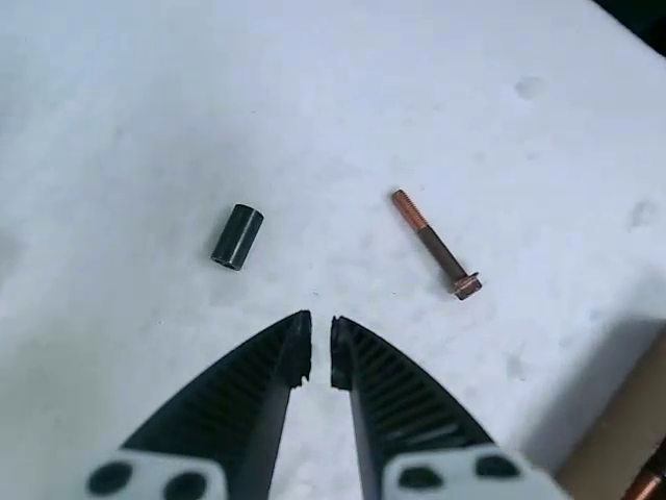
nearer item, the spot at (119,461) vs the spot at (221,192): spot at (119,461)
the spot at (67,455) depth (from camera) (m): 0.22
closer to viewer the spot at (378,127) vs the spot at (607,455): spot at (607,455)
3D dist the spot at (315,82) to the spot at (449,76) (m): 0.08
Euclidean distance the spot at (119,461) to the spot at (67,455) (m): 0.19
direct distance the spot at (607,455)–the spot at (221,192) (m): 0.24
